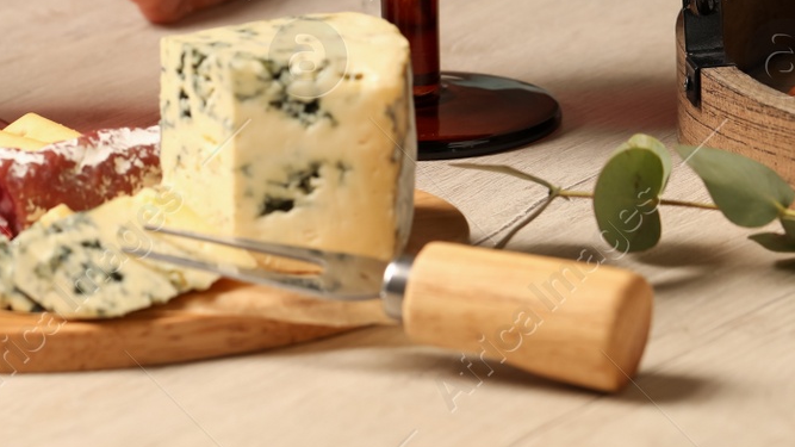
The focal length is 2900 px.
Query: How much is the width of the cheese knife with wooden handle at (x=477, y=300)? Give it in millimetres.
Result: around 24mm
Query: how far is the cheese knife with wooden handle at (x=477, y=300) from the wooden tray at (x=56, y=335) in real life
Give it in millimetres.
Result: around 99mm
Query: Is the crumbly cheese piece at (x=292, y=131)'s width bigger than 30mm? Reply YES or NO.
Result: YES
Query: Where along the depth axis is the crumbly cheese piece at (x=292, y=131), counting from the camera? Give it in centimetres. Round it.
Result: around 70cm
